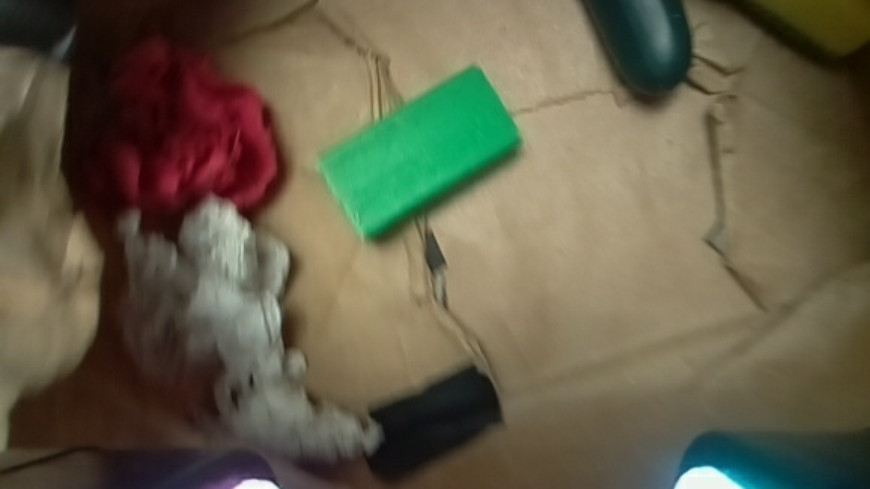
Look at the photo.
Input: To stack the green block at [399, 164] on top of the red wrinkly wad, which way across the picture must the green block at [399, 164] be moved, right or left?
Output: Left
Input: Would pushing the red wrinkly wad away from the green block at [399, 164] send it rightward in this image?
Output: No
